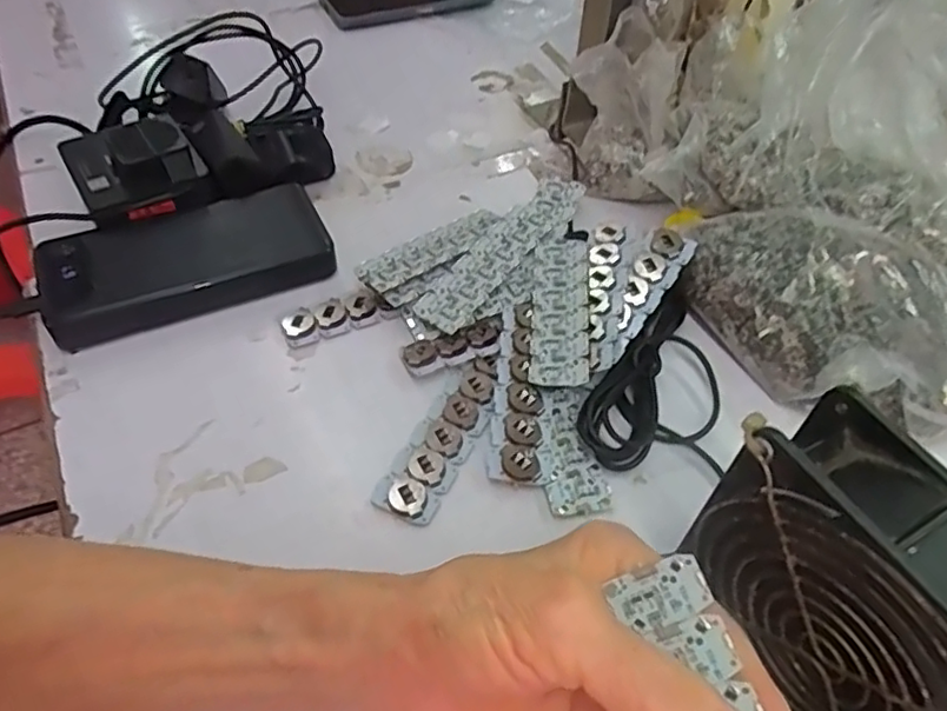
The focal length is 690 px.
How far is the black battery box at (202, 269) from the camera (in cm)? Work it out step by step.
Edges: (39, 304), (322, 222)
Real size ~ 17.0 cm
Apparent size = sqrt((322 - 39)**2 + (304 - 222)**2) = 295 px
Depth = focal length * real size / apparent size = 690 * 17.0 / 295 = 39.8 cm
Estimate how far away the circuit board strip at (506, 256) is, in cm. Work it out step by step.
Edges: (431, 325), (574, 182)
Real size ~ 12.1 cm
Apparent size = sqrt((574 - 431)**2 + (325 - 182)**2) = 202 px
Depth = focal length * real size / apparent size = 690 * 12.1 / 202 = 41.3 cm
